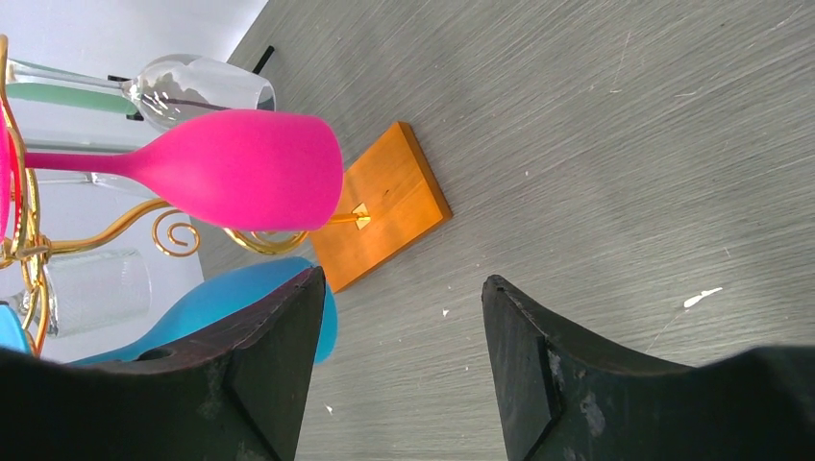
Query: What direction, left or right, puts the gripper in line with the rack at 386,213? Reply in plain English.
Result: In this image, the rack at 386,213 sits on the gripper's left.
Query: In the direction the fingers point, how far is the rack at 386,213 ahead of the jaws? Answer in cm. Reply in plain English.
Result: Moving straight along its axis, the tool tip reaches the level of the rack at 386,213 after 23.2cm.
